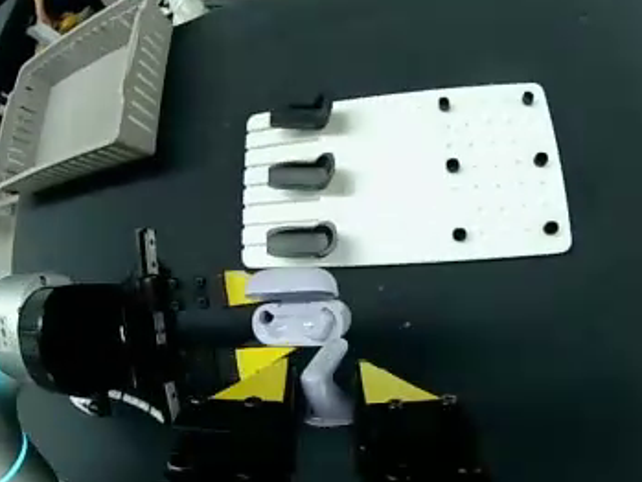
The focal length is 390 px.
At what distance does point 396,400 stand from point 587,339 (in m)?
0.284

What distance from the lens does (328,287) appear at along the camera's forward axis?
18.7cm

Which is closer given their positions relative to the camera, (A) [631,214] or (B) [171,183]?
(A) [631,214]

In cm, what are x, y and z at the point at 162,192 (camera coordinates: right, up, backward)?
(-18.5, 5.5, -42.6)

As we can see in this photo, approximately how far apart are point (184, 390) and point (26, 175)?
1.382 feet

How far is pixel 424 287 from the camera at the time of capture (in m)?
0.323

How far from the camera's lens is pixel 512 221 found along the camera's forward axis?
299mm

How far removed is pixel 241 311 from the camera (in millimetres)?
217

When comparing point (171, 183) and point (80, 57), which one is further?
point (80, 57)

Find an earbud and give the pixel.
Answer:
(322, 400)

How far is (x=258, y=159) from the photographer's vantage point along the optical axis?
380 millimetres

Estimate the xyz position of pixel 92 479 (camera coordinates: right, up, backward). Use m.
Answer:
(-0.333, -0.356, -0.419)

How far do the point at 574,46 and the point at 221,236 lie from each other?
42.2cm

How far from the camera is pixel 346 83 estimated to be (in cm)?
37.2

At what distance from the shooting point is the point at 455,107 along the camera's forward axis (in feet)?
1.067

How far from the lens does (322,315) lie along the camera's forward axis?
7.56 inches

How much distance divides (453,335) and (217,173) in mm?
286

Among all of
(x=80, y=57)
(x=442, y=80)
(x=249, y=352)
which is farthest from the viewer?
(x=80, y=57)
